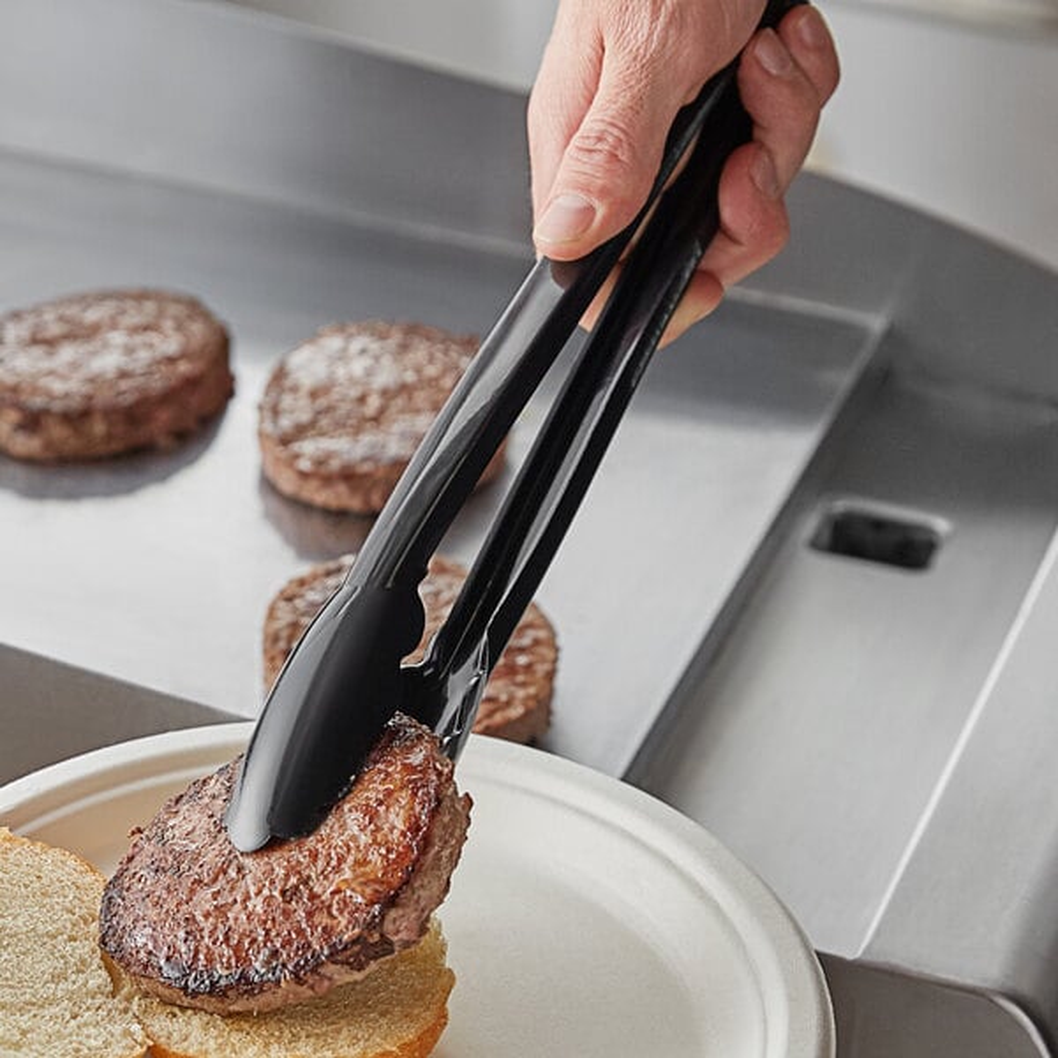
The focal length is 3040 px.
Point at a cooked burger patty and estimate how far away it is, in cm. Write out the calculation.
Pixel: (288, 887)
Edges: (108, 954), (468, 813)
Span in pixels = √((468 - 108)² + (954 - 813)²) = 387 px
Physical span ≈ 9.2 cm
Distance from the camera = focal length · physical span / span in pixels = 3040 · 9.2 / 387 = 72.3 cm
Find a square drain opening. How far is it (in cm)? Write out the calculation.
Pixel: (879, 535)
Edges: (817, 526), (940, 542)
Span in pixels = √((940 - 817)² + (542 - 526)²) = 124 px
Physical span ≈ 4.9 cm
Distance from the camera = focal length · physical span / span in pixels = 3040 · 4.9 / 124 = 120.1 cm
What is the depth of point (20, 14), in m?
1.451
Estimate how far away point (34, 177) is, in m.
1.460
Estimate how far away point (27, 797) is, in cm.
77.5
